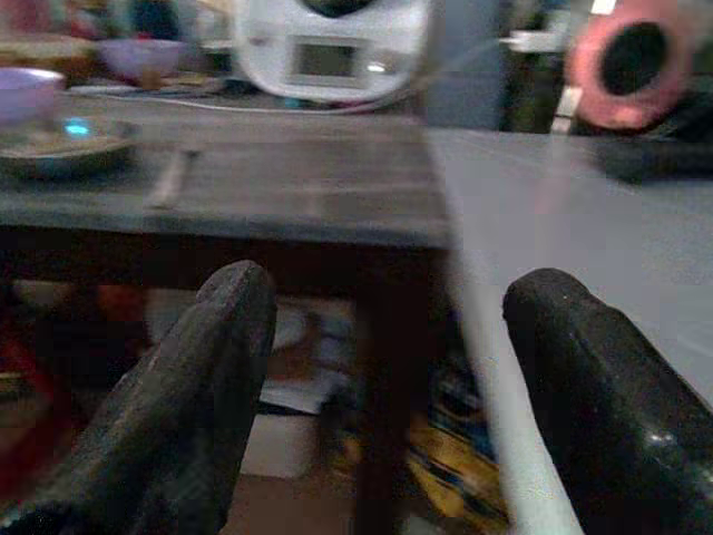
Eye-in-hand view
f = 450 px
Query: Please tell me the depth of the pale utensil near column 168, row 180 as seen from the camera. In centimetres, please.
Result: The pale utensil near column 168, row 180 sits about 39.9 cm away.
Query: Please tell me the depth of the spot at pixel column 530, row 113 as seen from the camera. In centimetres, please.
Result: The spot at pixel column 530, row 113 sits about 82.5 cm away.
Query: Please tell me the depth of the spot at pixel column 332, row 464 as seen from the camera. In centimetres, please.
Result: The spot at pixel column 332, row 464 sits about 93.1 cm away.
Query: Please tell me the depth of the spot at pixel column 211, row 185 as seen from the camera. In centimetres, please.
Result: The spot at pixel column 211, row 185 sits about 39.1 cm away.
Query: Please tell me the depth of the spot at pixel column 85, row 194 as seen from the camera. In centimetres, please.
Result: The spot at pixel column 85, row 194 sits about 36.5 cm away.
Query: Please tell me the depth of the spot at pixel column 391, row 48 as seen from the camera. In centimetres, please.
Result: The spot at pixel column 391, row 48 sits about 65.6 cm away.
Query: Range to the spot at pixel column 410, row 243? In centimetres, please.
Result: Roughly 33.9 cm.
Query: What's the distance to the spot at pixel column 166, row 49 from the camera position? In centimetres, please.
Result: I'd say 78.6 cm.
